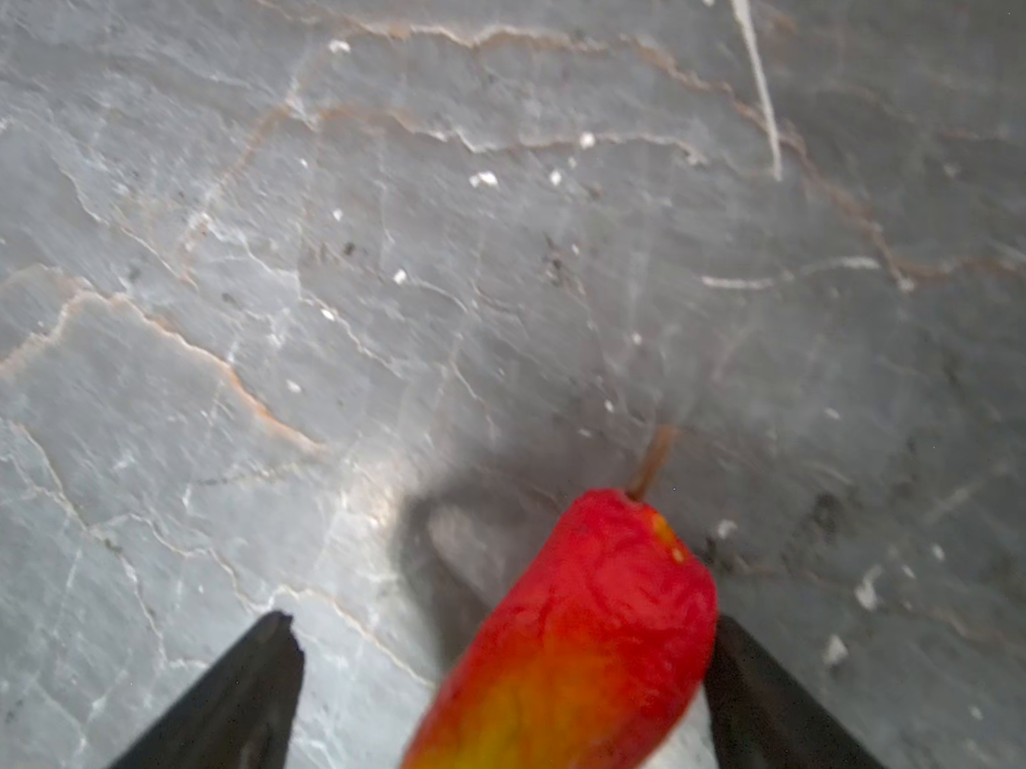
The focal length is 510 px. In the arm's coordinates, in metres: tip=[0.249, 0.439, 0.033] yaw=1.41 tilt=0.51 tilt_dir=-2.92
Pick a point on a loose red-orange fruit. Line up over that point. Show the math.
Loose red-orange fruit: at (575, 663)
Where the gripper would land: (499, 634)
Error right in the picture ≈ 0.014 m
Error up in the picture ≈ 0.004 m
Picture right, in the arm's axes = (cos(yaw), sin(yaw)) = (cos(1.41), sin(1.41)) = (0.160, 0.987)
Picture up, in the arm's axes = (-sin(yaw), cos(yaw)) = (-0.987, 0.160)
Move = error right × picture right + error up × picture up = 0.014 × (0.160, 0.987) + 0.004 × (-0.987, 0.160) = (-0.002, 0.014) m
New position = tip + move = (0.249, 0.439) + (-0.002, 0.014) = (0.247, 0.453) m
Length of the move = √((-0.002)² + 0.014²) = 0.014 m
Already lined up (within 0.02 m)? 0.014 < 0.02, so yes
